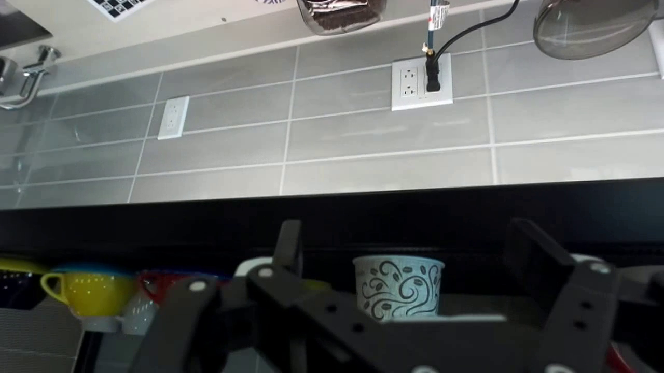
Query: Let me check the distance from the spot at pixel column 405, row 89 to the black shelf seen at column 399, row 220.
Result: About 49.7 centimetres.
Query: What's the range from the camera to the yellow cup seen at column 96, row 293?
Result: About 47.8 centimetres.
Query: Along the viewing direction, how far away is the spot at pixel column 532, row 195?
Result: About 28.7 centimetres.
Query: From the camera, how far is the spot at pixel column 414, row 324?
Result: About 9.3 centimetres.
